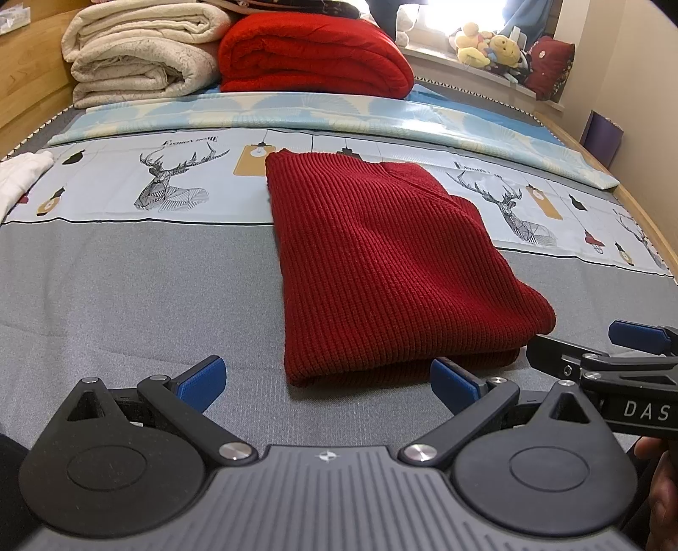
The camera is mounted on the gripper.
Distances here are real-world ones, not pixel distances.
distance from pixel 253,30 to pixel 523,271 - 83.1 cm
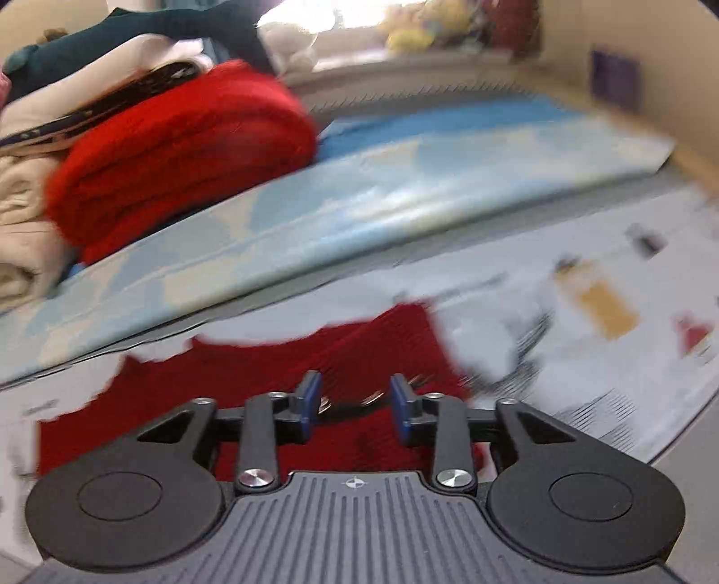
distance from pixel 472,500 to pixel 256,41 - 80.5 cm
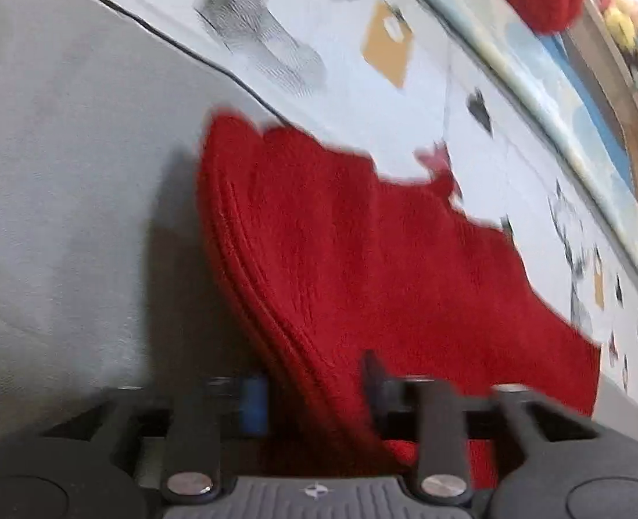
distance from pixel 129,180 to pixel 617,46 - 155.4 cm
